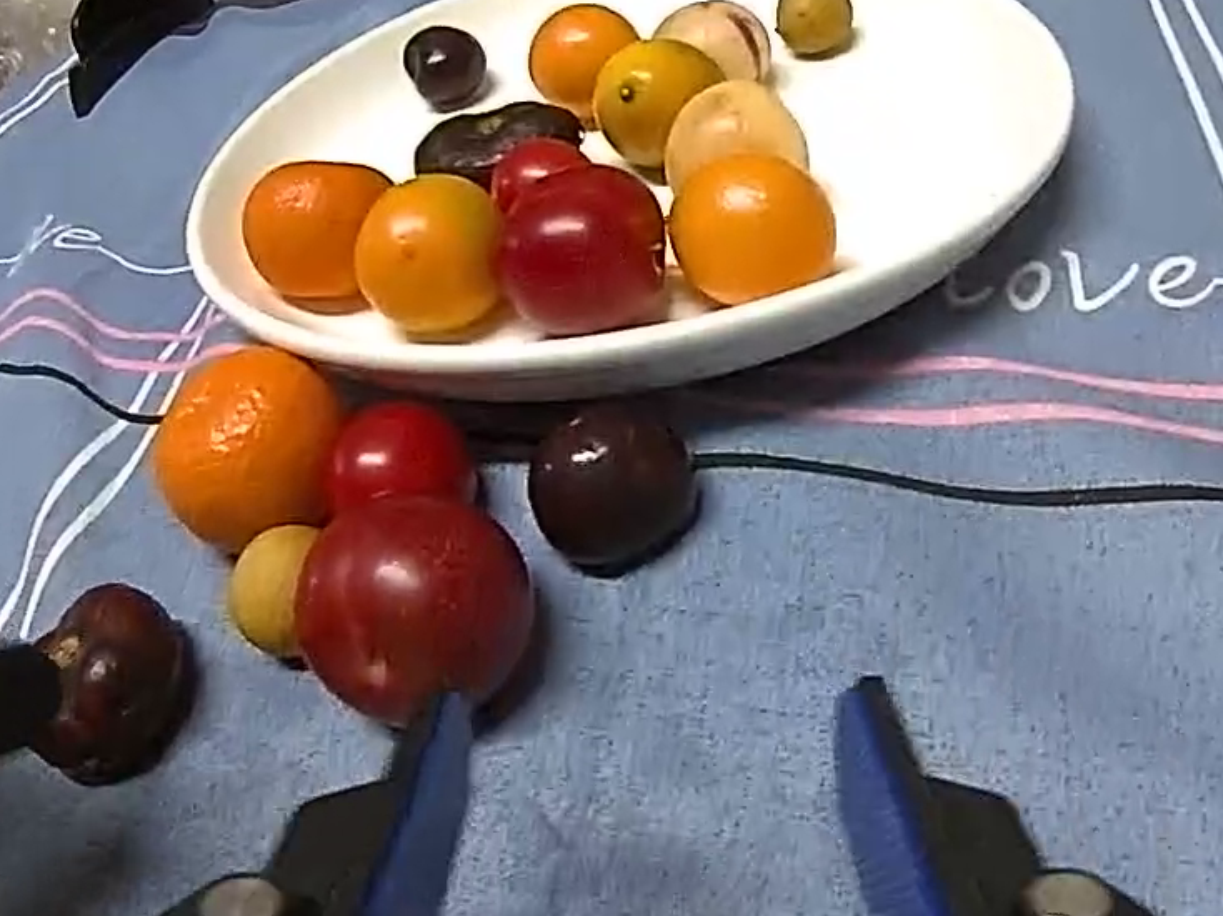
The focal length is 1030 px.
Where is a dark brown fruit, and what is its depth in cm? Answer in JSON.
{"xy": [612, 492], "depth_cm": 18.5}
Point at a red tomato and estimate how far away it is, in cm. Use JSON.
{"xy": [400, 447], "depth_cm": 19.6}
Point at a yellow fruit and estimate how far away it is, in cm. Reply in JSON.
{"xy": [270, 567], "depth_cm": 18.6}
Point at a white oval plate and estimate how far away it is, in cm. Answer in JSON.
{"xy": [937, 124], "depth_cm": 27.9}
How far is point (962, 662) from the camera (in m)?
0.163
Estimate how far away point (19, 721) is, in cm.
13.8
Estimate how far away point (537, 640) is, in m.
0.187
